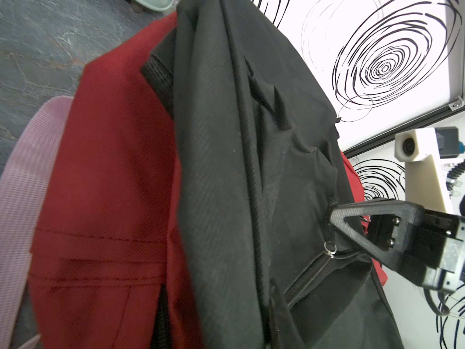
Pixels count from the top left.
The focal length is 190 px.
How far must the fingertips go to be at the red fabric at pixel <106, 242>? Approximately 79 millimeters
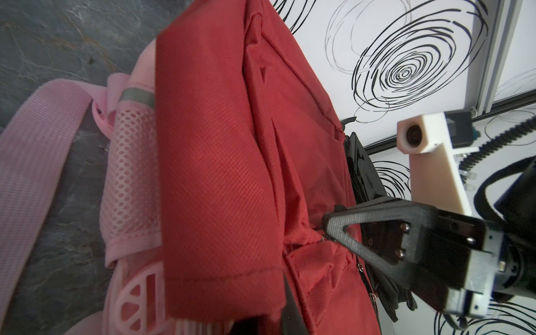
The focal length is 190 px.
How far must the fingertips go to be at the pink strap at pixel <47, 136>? Approximately 147 millimeters
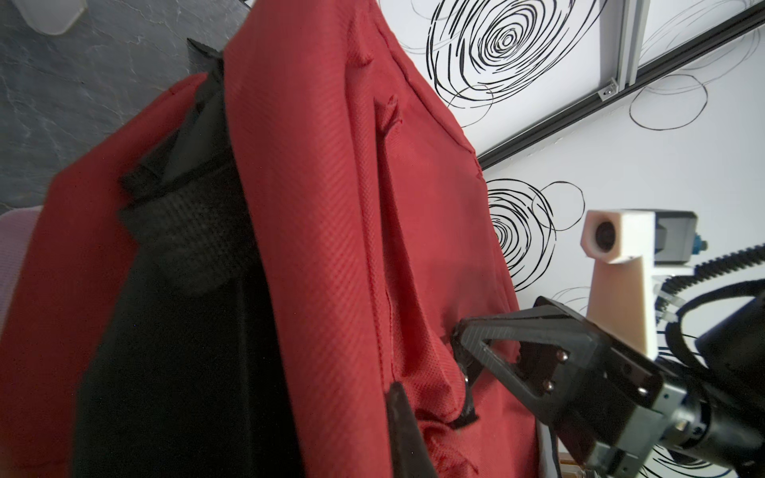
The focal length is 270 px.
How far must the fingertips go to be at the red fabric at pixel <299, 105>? Approximately 89 millimeters
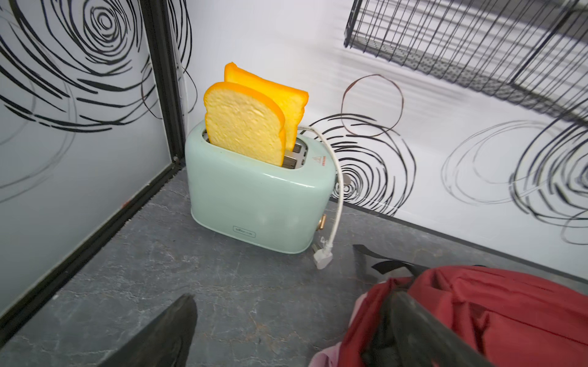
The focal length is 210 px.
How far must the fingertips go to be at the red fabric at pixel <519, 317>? Approximately 275 millimeters
